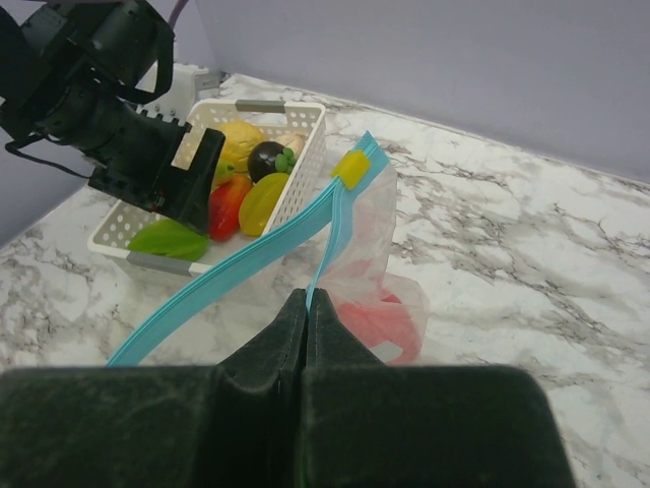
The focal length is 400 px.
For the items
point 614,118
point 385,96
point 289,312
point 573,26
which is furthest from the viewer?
point 385,96

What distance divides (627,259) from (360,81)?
1.516 ft

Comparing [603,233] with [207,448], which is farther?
[603,233]

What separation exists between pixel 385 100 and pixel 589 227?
364 millimetres

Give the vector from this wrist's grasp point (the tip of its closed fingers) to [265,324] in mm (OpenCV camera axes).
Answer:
(-64, 69, 300)

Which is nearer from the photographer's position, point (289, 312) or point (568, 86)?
point (289, 312)

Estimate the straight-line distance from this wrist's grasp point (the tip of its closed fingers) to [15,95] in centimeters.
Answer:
26.1

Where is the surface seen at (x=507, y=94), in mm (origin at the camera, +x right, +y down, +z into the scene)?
(243, -205, 535)

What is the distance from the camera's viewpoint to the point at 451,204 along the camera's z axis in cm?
52.0

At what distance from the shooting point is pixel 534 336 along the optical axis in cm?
39.9

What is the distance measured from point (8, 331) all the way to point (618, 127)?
0.80 meters

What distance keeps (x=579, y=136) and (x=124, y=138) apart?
21.25 inches

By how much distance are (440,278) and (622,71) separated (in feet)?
1.01

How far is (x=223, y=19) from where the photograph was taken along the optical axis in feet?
2.44

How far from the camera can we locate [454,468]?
30 mm

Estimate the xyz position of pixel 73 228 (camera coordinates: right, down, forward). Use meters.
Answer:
(-0.382, -0.027, 0.593)

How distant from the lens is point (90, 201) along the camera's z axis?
62.5 cm

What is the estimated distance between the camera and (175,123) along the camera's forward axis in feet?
1.27

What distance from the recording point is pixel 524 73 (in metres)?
0.50

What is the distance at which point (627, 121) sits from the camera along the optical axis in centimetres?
47.3

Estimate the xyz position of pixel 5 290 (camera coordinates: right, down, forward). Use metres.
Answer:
(-0.438, 0.060, 0.536)

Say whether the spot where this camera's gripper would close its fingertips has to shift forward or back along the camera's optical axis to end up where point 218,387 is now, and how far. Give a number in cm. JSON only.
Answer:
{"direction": "back", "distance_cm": 11.3}

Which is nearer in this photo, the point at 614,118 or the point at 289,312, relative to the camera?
the point at 289,312

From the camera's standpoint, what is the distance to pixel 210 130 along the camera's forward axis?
400mm

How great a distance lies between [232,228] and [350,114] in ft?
1.01

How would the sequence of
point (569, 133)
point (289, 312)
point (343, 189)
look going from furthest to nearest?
1. point (569, 133)
2. point (343, 189)
3. point (289, 312)

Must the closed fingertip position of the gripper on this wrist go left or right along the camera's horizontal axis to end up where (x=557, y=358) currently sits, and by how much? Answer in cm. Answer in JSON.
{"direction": "right", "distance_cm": 22.9}
